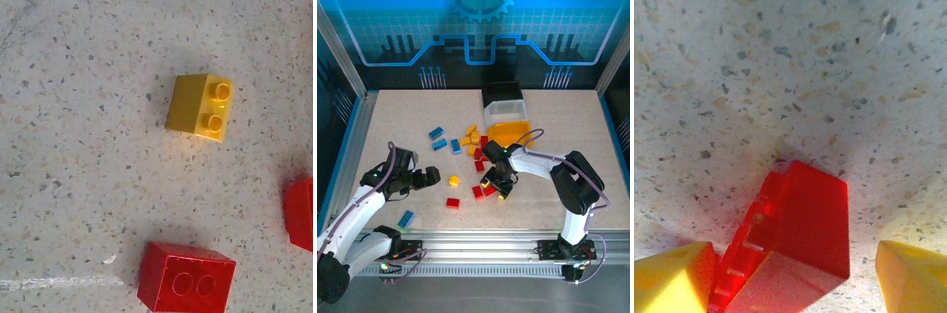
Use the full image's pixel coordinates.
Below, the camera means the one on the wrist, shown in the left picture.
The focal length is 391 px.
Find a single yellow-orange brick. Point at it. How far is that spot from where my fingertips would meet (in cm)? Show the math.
Where the fingertips would meet: at (126, 275), depth ≈ 9.3 cm
Single yellow-orange brick: at (201, 105), depth ≈ 19.5 cm
Forward = object depth − fingertip depth = 19.5 − 9.3 = 10.2 cm
Right of the fingertips ≈ 3.9 cm
Down from the fingertips ≈ -4.8 cm
Total distance = √(forward² + right² + down²) = √(10.2² + 3.9² + (-4.8)²) = 11.9 cm
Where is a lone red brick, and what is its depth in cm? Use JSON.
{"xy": [187, 278], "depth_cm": 20.9}
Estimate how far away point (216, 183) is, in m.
0.238
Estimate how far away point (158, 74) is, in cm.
21.5
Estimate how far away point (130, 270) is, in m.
0.219
